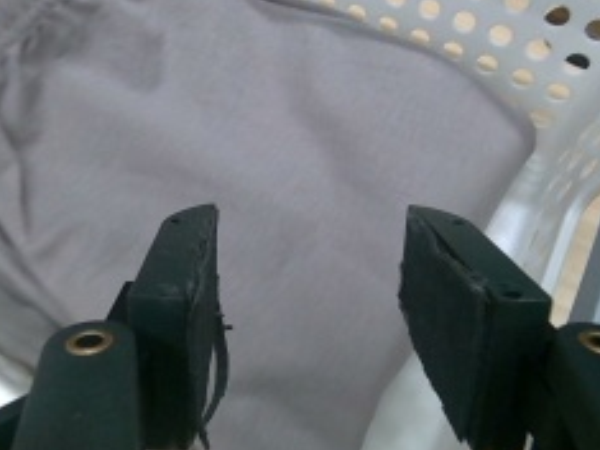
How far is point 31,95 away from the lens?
0.240 m

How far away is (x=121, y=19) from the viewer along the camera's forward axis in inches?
10.10

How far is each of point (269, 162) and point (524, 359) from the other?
0.167 m

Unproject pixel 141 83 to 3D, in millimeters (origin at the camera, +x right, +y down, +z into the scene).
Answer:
(-72, -64, 245)

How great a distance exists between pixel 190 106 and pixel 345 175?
0.247 feet

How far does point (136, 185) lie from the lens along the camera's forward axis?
225 millimetres

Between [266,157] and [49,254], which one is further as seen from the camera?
[266,157]

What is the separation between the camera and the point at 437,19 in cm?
23.2

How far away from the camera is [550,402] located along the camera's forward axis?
0.071m

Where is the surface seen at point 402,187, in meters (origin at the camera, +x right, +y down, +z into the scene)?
(0.040, -0.015, 0.226)

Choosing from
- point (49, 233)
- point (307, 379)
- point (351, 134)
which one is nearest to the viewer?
point (307, 379)

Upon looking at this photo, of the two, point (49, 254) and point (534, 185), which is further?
point (534, 185)

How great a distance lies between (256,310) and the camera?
0.663ft

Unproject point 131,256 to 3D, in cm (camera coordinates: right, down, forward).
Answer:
(-6.5, 1.2, 21.1)

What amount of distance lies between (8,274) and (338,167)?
136 mm

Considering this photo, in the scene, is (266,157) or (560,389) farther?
(266,157)

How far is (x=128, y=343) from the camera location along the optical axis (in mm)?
66

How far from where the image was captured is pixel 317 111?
23.8 cm

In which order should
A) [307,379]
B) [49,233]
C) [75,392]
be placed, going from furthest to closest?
[49,233] > [307,379] > [75,392]

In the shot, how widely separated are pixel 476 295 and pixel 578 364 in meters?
0.014

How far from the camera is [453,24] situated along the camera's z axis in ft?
0.757

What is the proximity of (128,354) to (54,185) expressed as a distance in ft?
0.594

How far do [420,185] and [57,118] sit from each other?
0.518 ft
